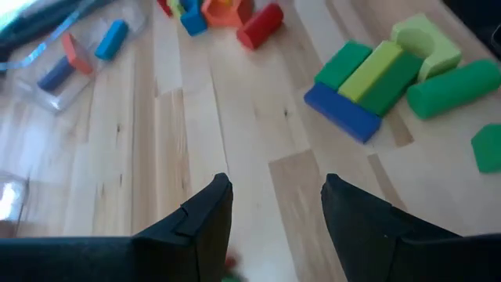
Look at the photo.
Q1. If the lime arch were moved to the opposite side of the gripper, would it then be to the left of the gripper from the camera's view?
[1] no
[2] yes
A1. 2

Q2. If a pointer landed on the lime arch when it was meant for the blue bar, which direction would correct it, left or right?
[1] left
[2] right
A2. 1

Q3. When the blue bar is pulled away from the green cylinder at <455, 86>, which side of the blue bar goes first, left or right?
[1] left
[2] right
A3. 1

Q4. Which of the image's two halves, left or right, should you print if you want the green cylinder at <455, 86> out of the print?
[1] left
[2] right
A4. 1

